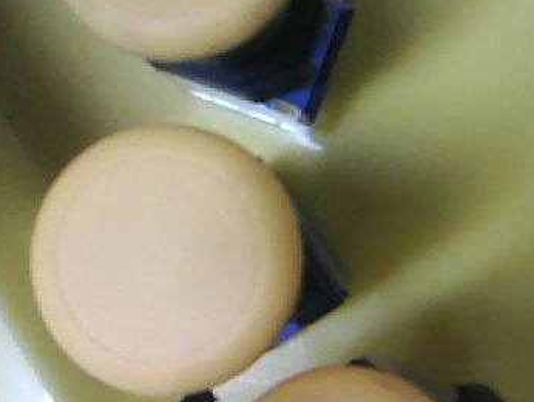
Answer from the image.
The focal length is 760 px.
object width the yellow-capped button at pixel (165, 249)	39 mm
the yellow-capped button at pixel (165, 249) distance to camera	107 mm
